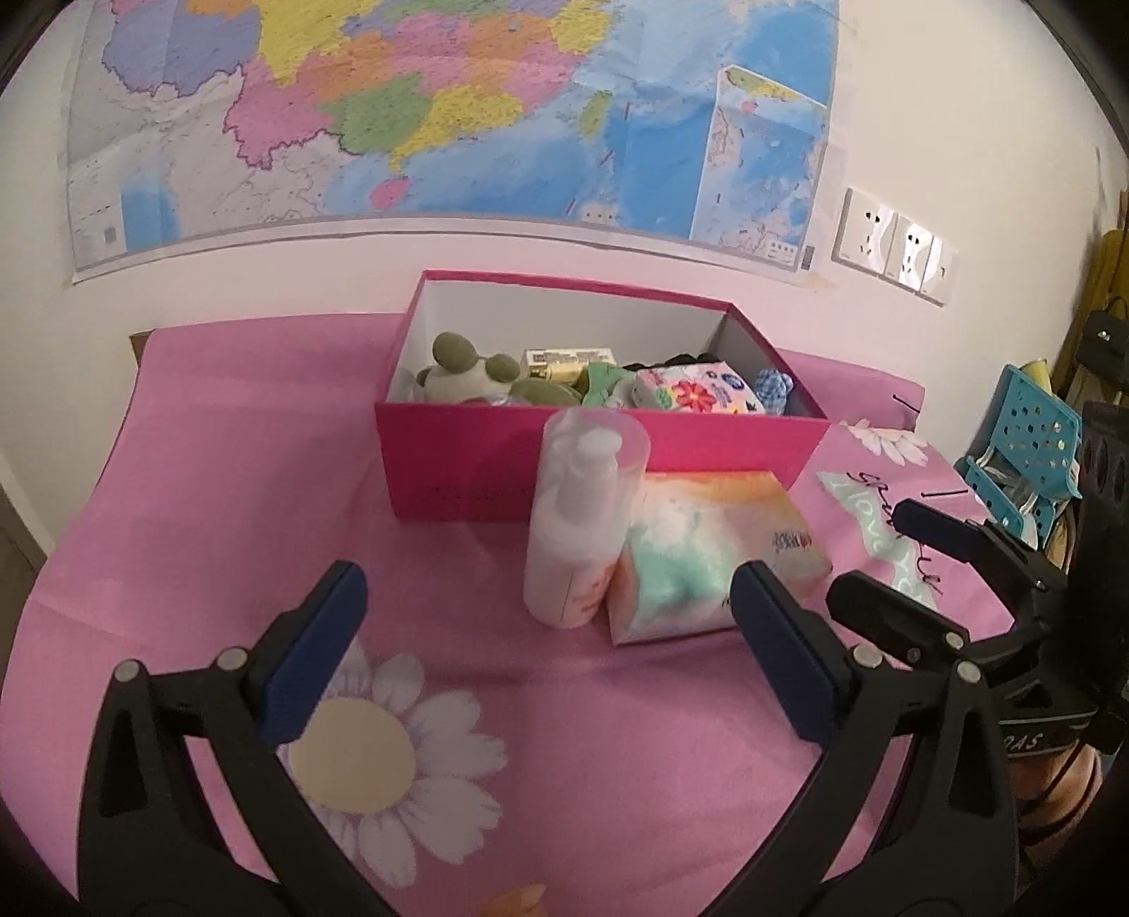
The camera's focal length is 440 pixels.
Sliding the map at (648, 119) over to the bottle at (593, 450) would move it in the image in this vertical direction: down.
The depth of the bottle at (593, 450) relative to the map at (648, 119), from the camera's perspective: closer.
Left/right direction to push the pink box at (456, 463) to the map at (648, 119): right.
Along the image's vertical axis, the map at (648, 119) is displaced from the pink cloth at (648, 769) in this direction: up.
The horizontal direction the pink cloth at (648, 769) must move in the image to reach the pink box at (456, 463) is left.
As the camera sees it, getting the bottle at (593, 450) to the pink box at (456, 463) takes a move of 6.7 cm to the left, 0.8 cm down and 7.1 cm forward.
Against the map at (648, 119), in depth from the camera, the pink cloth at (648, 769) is closer.
